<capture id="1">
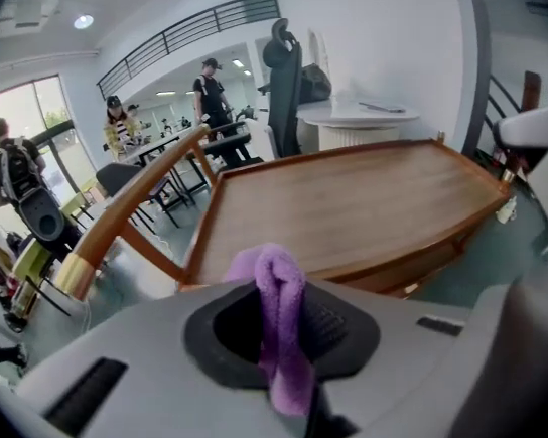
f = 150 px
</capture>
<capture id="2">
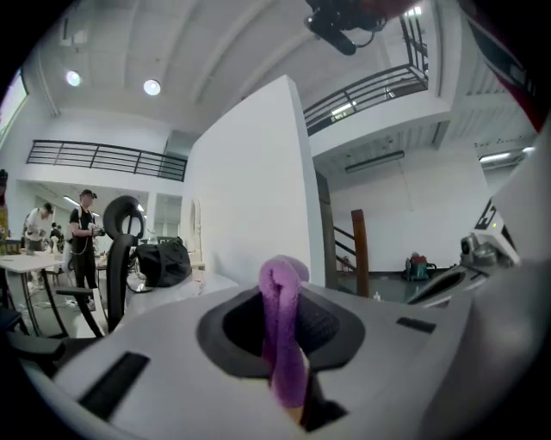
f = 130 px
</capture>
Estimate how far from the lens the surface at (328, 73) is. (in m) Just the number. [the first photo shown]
1.027
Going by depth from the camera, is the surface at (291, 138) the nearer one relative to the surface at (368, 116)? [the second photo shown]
yes
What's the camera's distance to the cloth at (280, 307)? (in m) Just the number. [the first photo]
0.089
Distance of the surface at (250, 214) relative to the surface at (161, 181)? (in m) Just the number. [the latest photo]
3.615
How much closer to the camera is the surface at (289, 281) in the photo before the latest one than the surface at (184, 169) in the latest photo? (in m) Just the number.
3.026
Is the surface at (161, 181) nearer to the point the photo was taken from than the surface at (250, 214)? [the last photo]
no
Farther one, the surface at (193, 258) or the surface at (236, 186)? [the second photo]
surface at (193, 258)
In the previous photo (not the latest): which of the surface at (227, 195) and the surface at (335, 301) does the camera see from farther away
surface at (227, 195)
